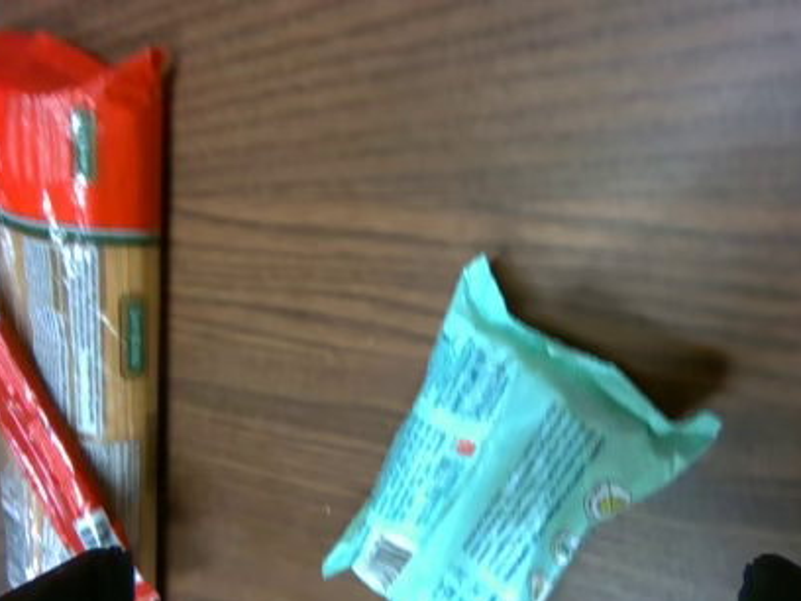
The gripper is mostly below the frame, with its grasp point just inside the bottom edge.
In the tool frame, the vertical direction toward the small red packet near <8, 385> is down.
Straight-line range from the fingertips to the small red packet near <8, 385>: 22.6 centimetres.
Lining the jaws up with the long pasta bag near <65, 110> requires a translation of 12.8 centimetres to the left and 5.6 centimetres up.
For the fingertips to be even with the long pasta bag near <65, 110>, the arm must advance 15.8 centimetres.
